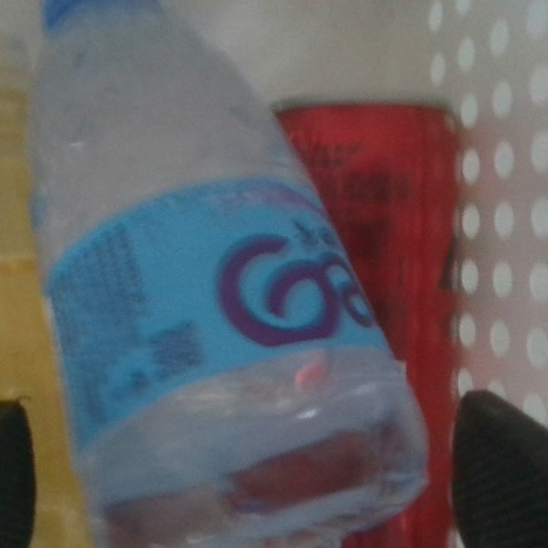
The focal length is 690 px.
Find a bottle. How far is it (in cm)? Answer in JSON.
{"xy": [247, 431], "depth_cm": 11.6}
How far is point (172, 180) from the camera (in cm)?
13.8
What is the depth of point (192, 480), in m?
0.116
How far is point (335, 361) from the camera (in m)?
0.121
